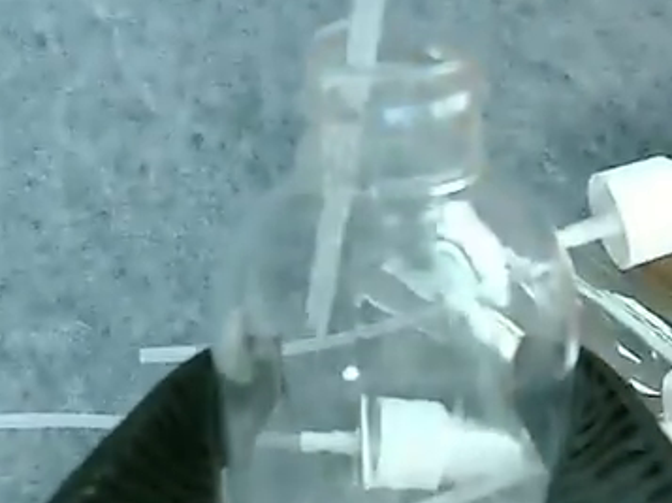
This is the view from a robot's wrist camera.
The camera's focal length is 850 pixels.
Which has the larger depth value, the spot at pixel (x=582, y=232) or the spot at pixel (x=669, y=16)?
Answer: the spot at pixel (x=669, y=16)
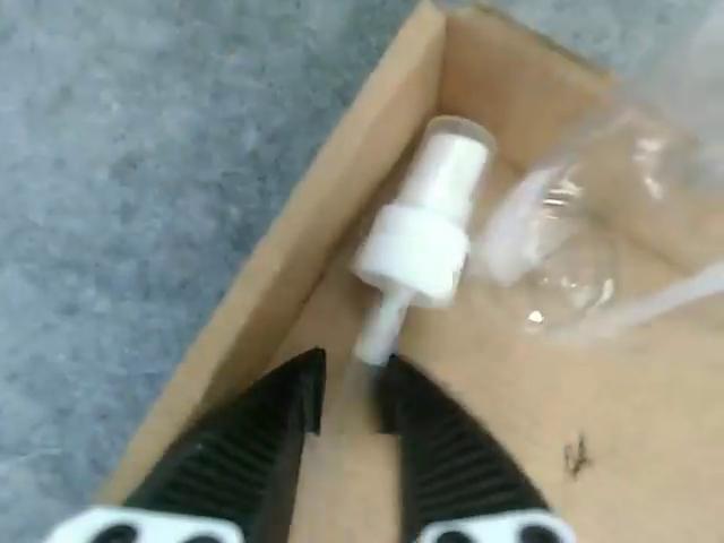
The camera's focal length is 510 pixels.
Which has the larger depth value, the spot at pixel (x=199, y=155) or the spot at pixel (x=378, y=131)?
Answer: the spot at pixel (x=199, y=155)
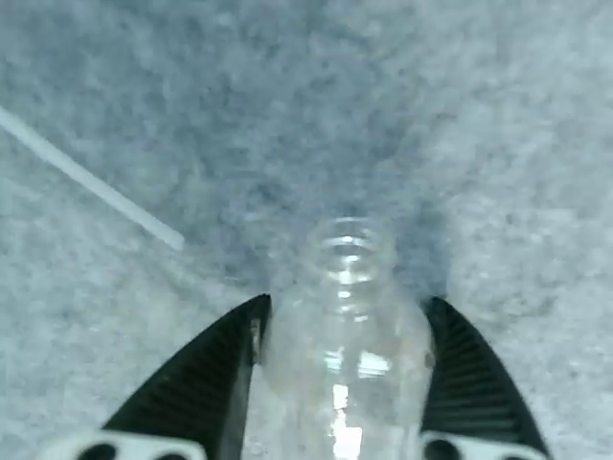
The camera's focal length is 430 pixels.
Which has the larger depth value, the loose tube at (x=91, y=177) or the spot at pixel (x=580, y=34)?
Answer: the loose tube at (x=91, y=177)
